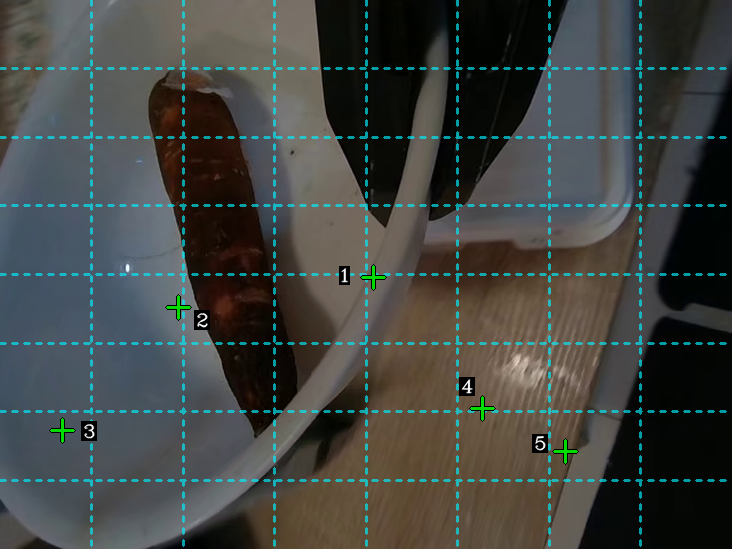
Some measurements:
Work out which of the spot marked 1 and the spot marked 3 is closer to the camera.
I'd say the spot marked 1.
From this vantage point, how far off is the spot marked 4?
Looks like 190 millimetres.
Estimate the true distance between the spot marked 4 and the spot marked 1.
Around 140 millimetres, point to point.
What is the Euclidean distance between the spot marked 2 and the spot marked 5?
About 156 millimetres.
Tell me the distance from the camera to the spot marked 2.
The camera is 154 millimetres from the spot marked 2.
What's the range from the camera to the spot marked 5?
Around 178 millimetres.
